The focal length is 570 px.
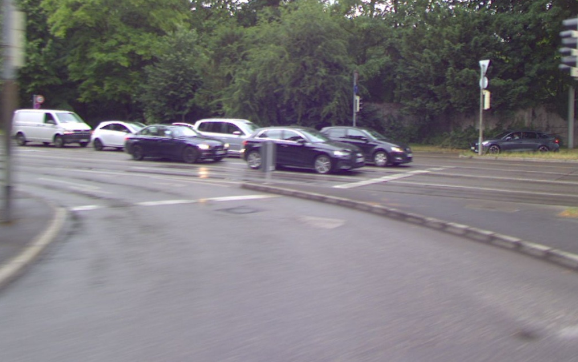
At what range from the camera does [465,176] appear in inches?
680

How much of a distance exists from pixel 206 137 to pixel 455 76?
17420mm

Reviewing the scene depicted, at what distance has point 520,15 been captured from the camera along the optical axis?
34679mm

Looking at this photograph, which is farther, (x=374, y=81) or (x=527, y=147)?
(x=374, y=81)

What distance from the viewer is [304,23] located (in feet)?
110

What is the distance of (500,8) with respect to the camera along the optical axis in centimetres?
3612

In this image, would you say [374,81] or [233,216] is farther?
[374,81]

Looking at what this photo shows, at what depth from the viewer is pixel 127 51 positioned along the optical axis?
4686cm

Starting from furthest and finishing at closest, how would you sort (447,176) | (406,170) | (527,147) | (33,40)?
(33,40) → (527,147) → (406,170) → (447,176)

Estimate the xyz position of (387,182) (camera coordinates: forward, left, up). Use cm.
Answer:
(1538, -266, -4)

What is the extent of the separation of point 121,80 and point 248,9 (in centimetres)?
1415

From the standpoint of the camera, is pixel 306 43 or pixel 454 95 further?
pixel 306 43

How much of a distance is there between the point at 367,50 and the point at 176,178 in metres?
26.7

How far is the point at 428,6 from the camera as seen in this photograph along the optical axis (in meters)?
39.2

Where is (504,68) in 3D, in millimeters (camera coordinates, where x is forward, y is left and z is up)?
(33617, -12909, 6455)

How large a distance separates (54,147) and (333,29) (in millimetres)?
18957

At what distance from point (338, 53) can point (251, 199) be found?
24.0 meters

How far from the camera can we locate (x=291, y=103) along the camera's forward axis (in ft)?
127

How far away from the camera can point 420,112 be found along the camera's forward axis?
123 feet

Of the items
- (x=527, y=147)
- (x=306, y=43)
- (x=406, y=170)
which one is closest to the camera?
(x=406, y=170)

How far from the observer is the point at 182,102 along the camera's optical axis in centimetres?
4353

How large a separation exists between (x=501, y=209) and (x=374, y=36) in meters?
29.2

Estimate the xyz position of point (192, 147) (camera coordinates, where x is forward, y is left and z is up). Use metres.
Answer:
(20.98, 3.57, 1.23)
